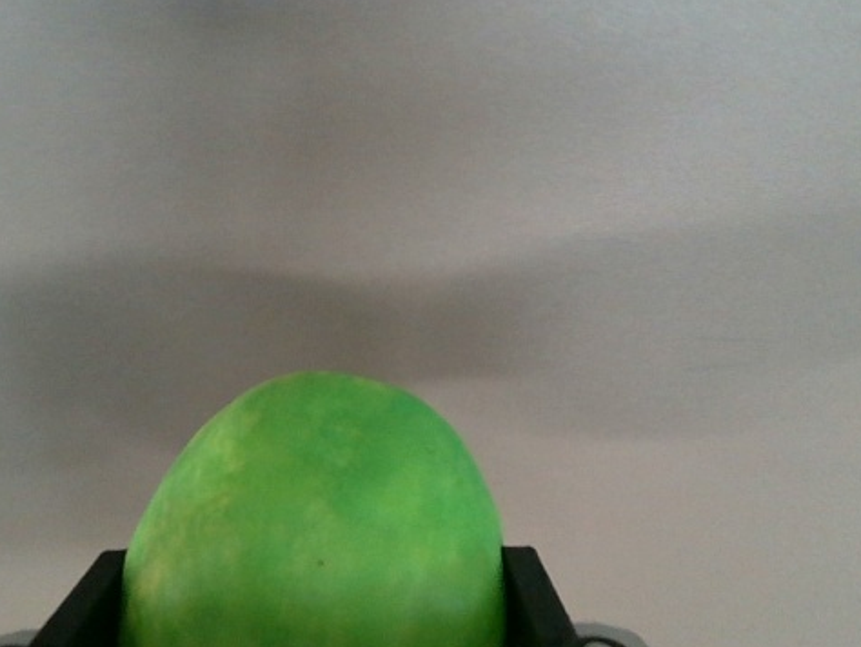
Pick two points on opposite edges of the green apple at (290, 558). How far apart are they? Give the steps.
Actual span ≈ 7.2 cm
Edges: (126, 558), (500, 558)
Span in pixels = 500 − 126 = 374 px
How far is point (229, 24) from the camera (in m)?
0.194
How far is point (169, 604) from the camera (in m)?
0.120
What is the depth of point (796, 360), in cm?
23.3
